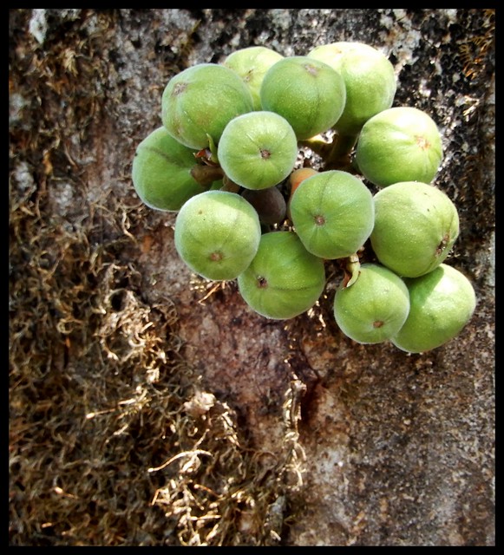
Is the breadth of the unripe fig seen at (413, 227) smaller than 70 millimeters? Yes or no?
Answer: yes
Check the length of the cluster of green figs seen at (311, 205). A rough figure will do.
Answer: 133 millimeters
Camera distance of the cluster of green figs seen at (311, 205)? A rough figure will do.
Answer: 314 millimeters
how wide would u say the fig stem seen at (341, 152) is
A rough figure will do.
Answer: 8 millimeters
